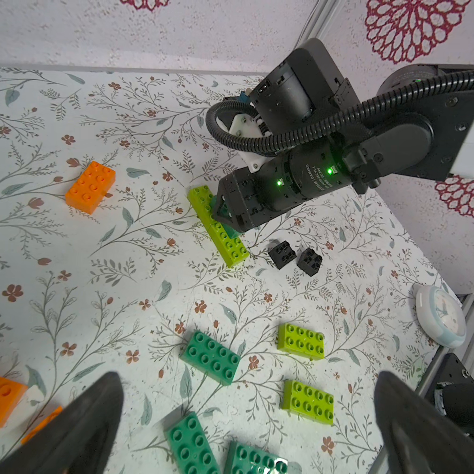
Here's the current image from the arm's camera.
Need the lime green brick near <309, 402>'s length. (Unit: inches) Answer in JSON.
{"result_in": 2.7}
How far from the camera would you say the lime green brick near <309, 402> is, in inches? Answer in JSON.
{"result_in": 13.0}
